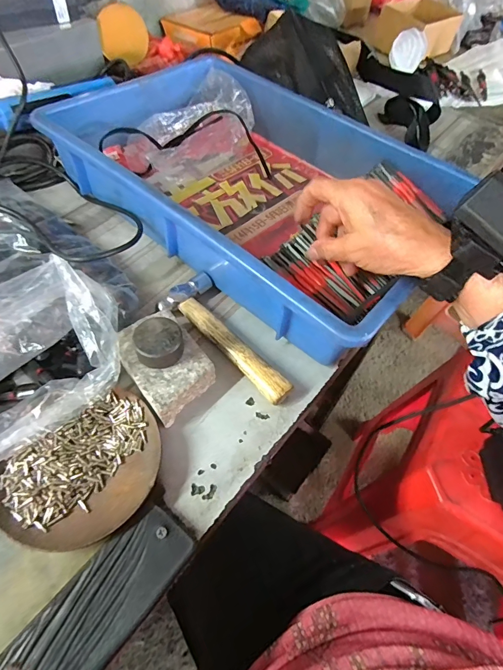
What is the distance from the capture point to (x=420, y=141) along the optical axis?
0.62 meters

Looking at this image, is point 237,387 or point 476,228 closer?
point 476,228

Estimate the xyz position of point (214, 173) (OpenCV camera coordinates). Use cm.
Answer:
(-5.0, -21.7, 51.6)

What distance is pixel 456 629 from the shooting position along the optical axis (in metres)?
0.34

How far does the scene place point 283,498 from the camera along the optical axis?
2.963 ft

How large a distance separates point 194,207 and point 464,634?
0.51 m

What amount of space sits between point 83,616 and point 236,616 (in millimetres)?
194

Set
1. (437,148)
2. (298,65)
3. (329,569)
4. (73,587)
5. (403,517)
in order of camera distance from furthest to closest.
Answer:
1. (437,148)
2. (298,65)
3. (403,517)
4. (329,569)
5. (73,587)

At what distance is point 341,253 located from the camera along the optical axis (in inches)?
12.53

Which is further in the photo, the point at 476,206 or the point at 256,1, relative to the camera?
the point at 256,1

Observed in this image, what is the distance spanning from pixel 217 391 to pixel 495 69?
92.5 cm

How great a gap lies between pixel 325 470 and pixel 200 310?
0.74m

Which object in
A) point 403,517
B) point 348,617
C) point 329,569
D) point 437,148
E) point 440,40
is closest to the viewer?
point 348,617

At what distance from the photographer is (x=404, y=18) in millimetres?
770

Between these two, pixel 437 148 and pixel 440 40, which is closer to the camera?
pixel 437 148

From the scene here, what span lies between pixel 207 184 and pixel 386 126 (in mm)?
370

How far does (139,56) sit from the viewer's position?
57.8 centimetres

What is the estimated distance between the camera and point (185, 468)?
294mm

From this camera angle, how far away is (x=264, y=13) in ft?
2.27

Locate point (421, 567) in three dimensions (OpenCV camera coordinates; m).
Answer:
(0.373, 0.512, 0.840)

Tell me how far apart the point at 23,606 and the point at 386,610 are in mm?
292

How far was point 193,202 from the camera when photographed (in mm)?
469

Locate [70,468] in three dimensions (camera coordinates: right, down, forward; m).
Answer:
(-0.128, 0.095, 0.271)
